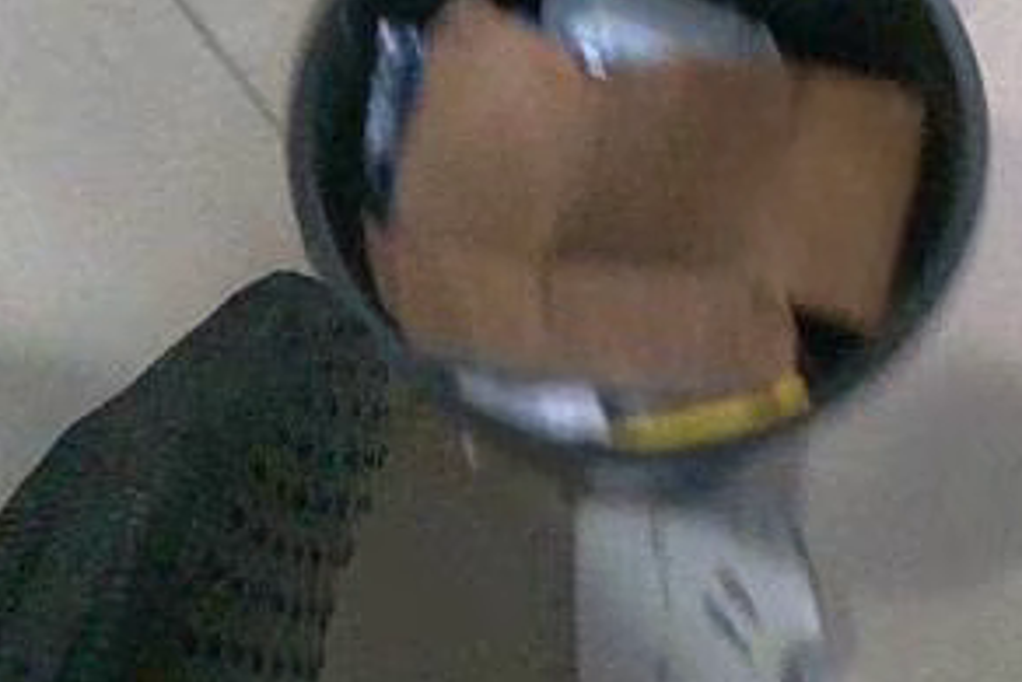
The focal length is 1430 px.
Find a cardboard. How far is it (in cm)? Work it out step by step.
Pixel: (638, 229)
Edges: (604, 381), (674, 63)
Size in the image = √((674 − 604)² + (381 − 63)²) = 326 px
Real size ≈ 12.9 cm
Depth = focal length × real size / size in the image = 1430 × 12.9 / 326 = 56.6 cm
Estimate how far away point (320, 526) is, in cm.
9.0
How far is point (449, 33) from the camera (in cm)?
54.7
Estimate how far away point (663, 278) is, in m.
0.571
